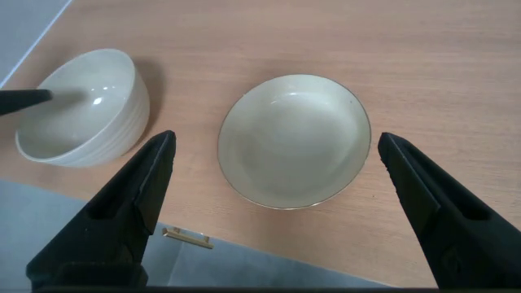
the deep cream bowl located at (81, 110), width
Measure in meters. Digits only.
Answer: 0.14
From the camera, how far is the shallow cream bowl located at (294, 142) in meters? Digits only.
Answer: 0.28
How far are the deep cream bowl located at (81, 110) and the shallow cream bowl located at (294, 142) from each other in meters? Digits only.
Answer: 0.28
